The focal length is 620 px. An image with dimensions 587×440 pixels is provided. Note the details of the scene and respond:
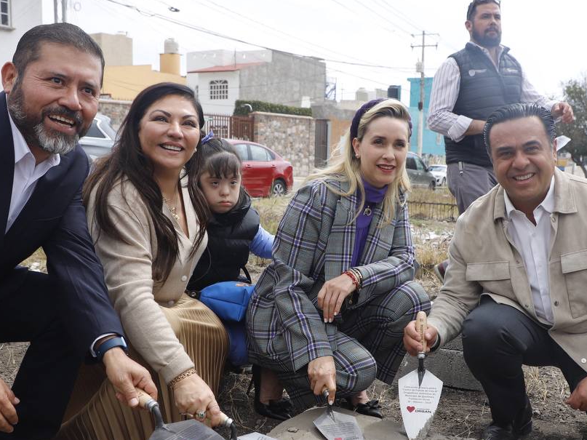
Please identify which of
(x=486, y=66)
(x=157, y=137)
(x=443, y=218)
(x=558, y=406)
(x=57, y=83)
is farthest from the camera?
(x=443, y=218)

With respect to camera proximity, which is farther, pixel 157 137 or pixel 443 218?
pixel 443 218

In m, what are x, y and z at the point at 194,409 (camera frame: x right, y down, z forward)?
(-0.32, 0.61, 2.03)

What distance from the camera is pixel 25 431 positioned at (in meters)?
2.15

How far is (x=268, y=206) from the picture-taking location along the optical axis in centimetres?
861

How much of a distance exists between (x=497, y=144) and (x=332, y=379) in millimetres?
1092

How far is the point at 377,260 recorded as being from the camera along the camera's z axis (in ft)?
8.87

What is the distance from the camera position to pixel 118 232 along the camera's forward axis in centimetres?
234

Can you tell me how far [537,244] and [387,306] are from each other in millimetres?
677

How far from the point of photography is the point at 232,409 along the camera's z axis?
2882 millimetres

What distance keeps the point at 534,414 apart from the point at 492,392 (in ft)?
1.88

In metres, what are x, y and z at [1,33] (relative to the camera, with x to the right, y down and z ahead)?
(-9.15, -5.84, 20.33)

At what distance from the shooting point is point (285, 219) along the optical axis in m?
2.66

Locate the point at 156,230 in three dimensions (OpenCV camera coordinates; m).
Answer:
(-0.53, 0.04, 2.44)

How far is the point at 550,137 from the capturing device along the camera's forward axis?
2.40 meters

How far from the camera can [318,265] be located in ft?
8.79

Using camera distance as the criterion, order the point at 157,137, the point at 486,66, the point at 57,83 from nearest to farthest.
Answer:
the point at 57,83
the point at 157,137
the point at 486,66

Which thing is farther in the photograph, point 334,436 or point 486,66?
point 486,66

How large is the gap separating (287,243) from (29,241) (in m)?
1.01

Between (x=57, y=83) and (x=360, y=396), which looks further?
(x=360, y=396)

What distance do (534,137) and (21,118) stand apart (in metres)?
1.77

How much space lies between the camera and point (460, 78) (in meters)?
3.94

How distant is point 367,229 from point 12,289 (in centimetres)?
141
